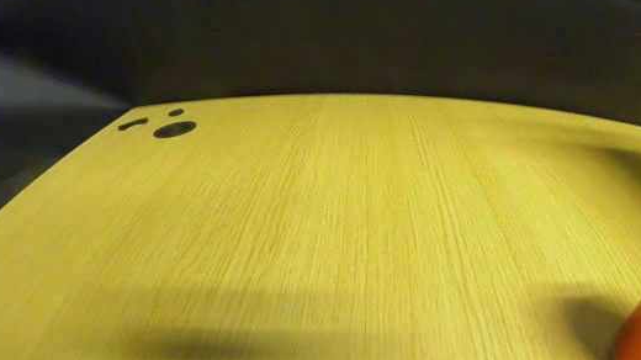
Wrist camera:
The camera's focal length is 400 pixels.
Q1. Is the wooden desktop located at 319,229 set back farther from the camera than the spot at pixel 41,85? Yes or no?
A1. no

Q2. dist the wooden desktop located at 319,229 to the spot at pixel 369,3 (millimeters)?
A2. 327

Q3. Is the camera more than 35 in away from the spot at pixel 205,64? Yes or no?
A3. no

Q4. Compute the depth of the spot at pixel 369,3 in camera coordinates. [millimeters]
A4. 419

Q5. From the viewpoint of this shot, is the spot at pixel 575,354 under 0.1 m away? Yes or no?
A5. no

